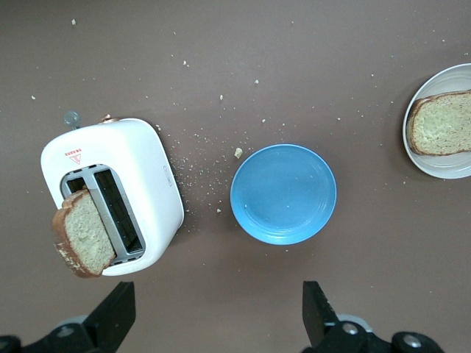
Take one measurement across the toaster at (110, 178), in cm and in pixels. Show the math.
True span ≈ 21.4 cm
Opposite edges: (89, 126), (146, 267)
Apparent span = √((146 − 89)² + (267 − 126)²) = 152 px
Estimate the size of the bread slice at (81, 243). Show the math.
True span ≈ 10.5 cm
Opposite edges: (64, 200), (95, 276)
Apparent span = √((95 − 64)² + (276 − 200)²) = 82 px
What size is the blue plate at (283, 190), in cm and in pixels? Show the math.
True span ≈ 19.6 cm
Opposite edges: (230, 194), (335, 194)
Apparent span = 335 − 230 = 105 px
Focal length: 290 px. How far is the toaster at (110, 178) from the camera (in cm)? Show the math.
Distance = focal length × true span ÷ apparent span = 290 × 21.4 ÷ 152 = 40.8 cm
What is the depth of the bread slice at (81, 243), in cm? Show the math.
Distance = focal length × true span ÷ apparent span = 290 × 10.5 ÷ 82 = 37.1 cm
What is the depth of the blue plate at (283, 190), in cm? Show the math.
Distance = focal length × true span ÷ apparent span = 290 × 19.6 ÷ 105 = 54.1 cm
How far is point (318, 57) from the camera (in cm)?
49.2
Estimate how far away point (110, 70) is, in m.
0.503
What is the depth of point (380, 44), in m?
0.485
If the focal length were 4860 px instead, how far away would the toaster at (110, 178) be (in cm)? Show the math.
Distance = focal length × true span ÷ apparent span = 4860 × 21.4 ÷ 152 = 684.2 cm
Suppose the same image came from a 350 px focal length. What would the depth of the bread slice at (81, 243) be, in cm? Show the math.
Distance = focal length × true span ÷ apparent span = 350 × 10.5 ÷ 82 = 44.8 cm
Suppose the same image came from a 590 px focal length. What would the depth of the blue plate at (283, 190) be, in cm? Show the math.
Distance = focal length × true span ÷ apparent span = 590 × 19.6 ÷ 105 = 110.1 cm
